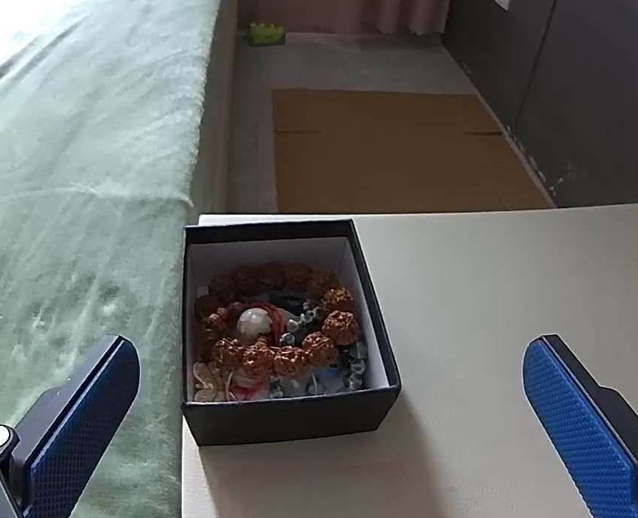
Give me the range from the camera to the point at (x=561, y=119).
The point at (x=561, y=119) is at a depth of 99.4 cm.
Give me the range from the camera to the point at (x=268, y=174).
The point at (x=268, y=174) is at a depth of 107.1 cm.
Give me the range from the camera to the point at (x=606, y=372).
The point at (x=606, y=372) is at a depth of 27.9 cm.
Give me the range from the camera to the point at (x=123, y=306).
The point at (x=123, y=306) is at a depth of 29.2 cm.
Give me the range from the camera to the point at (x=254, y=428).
The point at (x=254, y=428) is at a depth of 22.0 cm.
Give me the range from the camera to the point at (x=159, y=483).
The point at (x=159, y=483) is at a depth of 22.2 cm.
